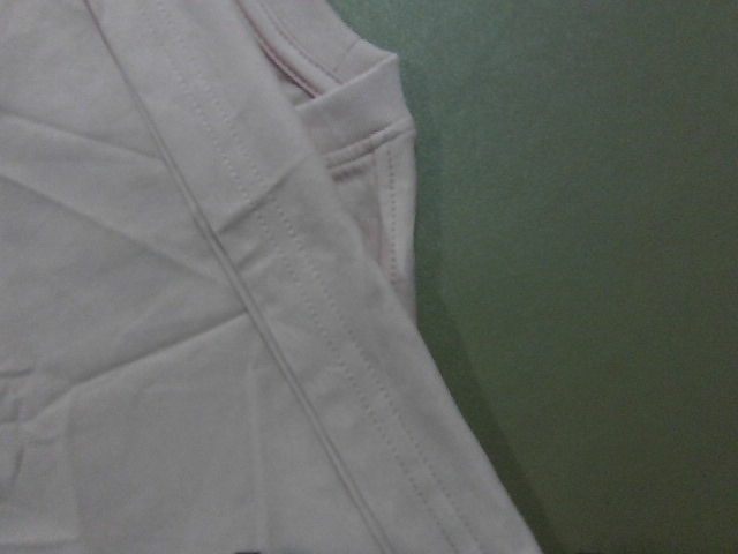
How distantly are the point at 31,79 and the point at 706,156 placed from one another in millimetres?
202

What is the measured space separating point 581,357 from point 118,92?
156 mm

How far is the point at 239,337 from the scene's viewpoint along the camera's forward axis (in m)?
0.15

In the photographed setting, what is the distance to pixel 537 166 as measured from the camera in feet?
0.51

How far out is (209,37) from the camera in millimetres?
156

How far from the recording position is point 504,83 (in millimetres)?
159

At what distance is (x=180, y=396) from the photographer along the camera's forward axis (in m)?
0.15

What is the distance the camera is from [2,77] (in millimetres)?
159

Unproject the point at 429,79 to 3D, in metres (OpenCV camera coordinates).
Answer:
(0.018, -0.059, 0.159)

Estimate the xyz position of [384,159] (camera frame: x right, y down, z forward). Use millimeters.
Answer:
(4, -34, 155)

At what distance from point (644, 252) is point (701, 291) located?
0.77 inches

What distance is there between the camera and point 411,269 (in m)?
0.15

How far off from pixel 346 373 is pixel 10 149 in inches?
4.73

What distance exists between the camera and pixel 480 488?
0.15m

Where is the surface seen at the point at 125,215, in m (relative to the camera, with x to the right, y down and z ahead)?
(-0.072, -0.018, 0.156)

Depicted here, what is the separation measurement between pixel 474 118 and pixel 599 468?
106mm

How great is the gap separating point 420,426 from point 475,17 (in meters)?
0.12

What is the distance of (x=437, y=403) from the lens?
14.9cm
